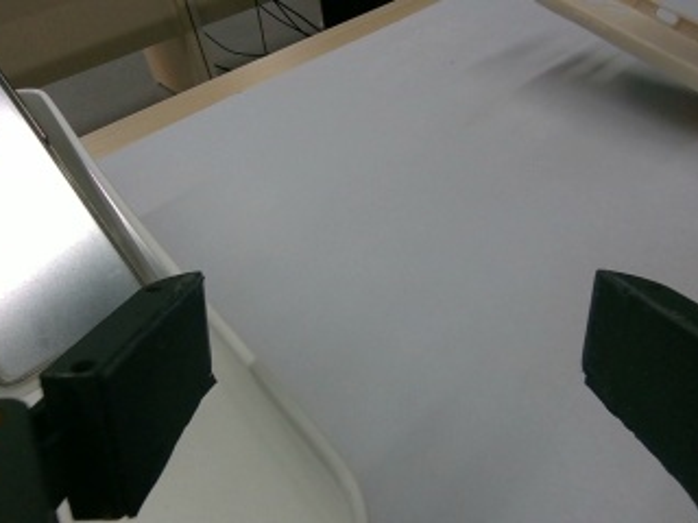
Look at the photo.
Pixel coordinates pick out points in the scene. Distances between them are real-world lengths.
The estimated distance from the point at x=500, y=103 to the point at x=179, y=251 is 260 mm.
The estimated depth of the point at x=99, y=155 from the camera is 410 mm.
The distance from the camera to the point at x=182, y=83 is 1854 mm.
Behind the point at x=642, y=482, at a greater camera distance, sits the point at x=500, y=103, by 197 mm.
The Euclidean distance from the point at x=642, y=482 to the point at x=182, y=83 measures 2004 mm.
